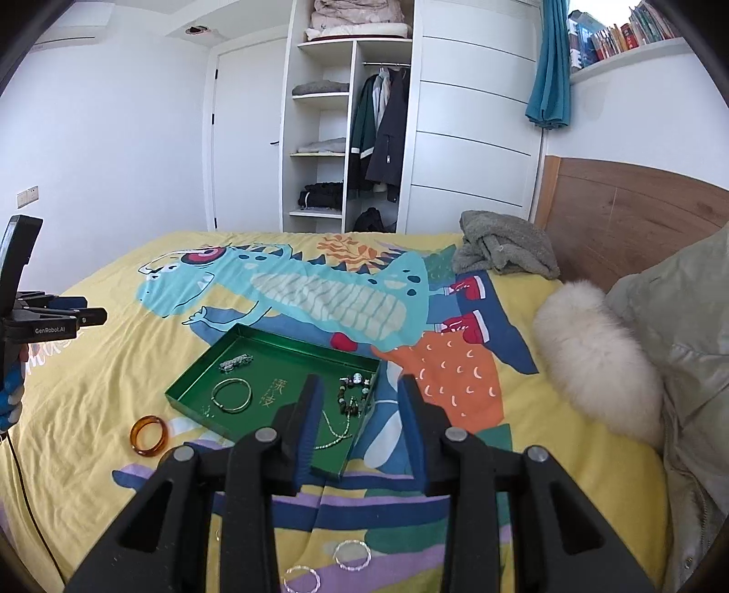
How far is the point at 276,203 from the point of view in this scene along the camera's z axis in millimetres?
2129

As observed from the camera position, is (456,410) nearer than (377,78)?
Yes

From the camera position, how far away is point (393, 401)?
0.398m

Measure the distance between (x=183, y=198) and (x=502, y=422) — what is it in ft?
8.695

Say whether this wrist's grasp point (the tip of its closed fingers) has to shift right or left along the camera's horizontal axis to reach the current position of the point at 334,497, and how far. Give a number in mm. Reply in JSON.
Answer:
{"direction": "left", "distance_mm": 32}

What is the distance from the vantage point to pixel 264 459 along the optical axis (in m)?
0.068

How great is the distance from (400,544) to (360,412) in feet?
0.685

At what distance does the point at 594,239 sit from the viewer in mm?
635

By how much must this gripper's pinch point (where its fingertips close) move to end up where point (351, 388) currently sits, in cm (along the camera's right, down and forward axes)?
(-1.7, 9.6, 31.4)

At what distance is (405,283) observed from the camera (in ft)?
2.509

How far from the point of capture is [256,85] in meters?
1.631

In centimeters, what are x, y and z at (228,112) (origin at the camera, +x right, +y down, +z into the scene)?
(-113.7, -167.5, 178.4)

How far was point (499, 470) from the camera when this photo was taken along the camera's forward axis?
6.4 cm

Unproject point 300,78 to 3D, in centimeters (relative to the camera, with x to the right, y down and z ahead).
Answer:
(-36.8, -140.8, 126.4)

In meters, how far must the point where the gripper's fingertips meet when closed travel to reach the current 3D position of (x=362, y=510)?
0.240

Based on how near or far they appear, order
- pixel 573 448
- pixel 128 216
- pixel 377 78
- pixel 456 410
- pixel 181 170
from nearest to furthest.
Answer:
pixel 573 448
pixel 456 410
pixel 377 78
pixel 128 216
pixel 181 170

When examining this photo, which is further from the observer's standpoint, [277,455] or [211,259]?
[211,259]

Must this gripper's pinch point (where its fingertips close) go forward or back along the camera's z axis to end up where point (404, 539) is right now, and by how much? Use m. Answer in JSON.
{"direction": "forward", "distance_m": 0.099}

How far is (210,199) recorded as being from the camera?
222.1cm

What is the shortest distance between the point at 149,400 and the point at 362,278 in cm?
61.4

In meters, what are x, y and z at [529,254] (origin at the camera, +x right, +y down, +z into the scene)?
(0.452, -0.142, 0.644)

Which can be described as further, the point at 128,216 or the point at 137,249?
the point at 128,216

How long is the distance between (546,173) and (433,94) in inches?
26.52

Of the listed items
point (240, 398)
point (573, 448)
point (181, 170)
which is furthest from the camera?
point (181, 170)

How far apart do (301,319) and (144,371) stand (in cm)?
35.6

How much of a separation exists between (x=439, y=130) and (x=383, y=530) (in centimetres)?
152.7

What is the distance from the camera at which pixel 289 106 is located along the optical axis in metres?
1.279
